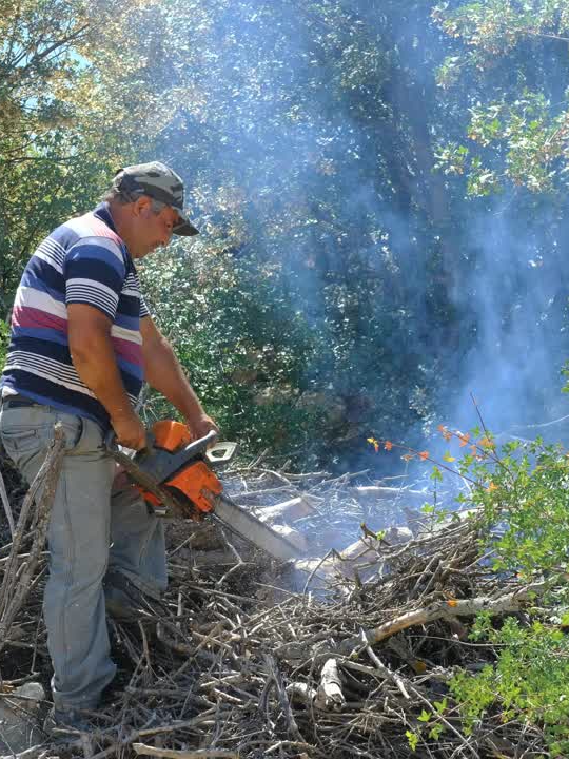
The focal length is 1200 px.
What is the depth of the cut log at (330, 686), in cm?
431.2
